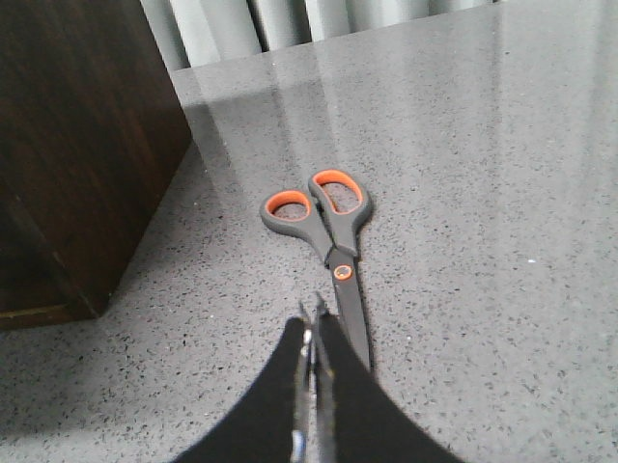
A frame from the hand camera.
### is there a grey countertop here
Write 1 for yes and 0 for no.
1

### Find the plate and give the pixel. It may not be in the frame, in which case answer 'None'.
None

